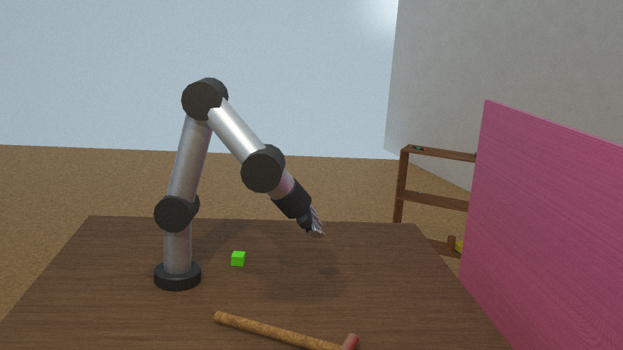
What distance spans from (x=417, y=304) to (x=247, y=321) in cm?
42.4

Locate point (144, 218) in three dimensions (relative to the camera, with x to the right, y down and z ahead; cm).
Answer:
(-53.3, 13.9, 173.2)

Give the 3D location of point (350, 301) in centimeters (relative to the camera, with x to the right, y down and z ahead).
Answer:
(9.3, 30.3, 130.1)

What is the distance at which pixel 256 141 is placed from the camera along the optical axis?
3.807 ft

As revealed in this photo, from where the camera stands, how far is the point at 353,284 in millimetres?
1385

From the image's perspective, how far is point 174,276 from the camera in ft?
4.236

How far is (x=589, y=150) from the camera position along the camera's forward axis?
1.213 m

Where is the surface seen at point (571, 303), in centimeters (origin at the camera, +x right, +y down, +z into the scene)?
(60.5, 30.0, 126.1)

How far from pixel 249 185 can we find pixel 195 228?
608mm

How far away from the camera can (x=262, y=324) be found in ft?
3.703

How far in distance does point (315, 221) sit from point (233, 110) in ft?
1.028

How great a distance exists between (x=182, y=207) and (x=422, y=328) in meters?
0.605

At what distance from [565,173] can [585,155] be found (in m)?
0.086

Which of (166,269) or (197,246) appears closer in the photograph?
(166,269)

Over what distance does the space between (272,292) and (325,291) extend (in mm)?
129

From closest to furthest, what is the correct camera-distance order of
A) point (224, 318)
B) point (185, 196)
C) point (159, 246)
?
point (224, 318) → point (185, 196) → point (159, 246)

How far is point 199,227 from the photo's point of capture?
1.688 metres

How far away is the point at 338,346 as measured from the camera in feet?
3.508

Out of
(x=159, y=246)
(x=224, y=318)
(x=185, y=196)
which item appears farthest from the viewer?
(x=159, y=246)

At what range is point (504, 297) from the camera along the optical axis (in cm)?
158.5

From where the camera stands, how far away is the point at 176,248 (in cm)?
128.3

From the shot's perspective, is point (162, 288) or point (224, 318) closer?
point (224, 318)

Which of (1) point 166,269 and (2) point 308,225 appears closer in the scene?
(2) point 308,225
